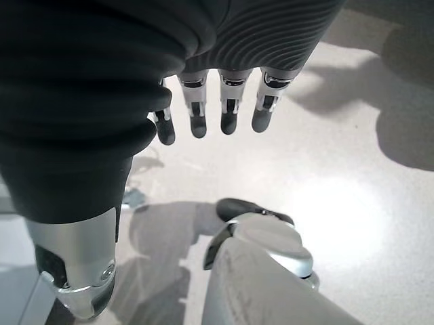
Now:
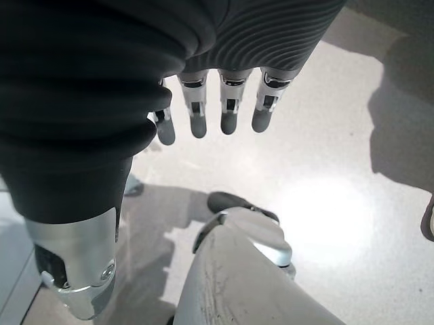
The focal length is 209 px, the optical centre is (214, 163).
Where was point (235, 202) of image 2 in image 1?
[245, 208]
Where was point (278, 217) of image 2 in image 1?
[292, 218]
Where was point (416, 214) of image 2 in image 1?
out of view
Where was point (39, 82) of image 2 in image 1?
on the gripper
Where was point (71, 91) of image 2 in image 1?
on the gripper
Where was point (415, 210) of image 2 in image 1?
out of view
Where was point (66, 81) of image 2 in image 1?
on the gripper
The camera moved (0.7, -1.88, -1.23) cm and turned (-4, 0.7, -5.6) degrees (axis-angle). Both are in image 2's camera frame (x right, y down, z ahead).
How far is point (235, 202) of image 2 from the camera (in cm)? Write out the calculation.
Match in image 1: (245, 208)
Lens distortion: small
Without the rotation = (245, 208) rotated by (4, -0.7, 5.6) degrees = (238, 196)
Disparity in y = 196 − 202 = -6 px, too small to triangulate
Estimated depth ≈ 52.1 cm
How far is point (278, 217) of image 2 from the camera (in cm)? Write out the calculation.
Match in image 1: (292, 218)
Lens distortion: small
Without the rotation = (292, 218) rotated by (4, -0.7, 5.6) degrees = (283, 209)
Disparity in y = 209 − 217 = -8 px, too small to triangulate
Estimated depth ≈ 50.9 cm
